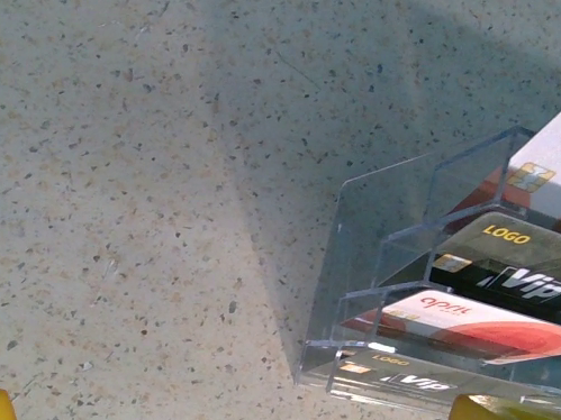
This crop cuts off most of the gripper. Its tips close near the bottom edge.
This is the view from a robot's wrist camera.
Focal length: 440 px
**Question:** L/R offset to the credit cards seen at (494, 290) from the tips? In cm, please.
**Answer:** 9.6 cm to the right

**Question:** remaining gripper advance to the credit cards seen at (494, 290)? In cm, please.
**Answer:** 7.0 cm

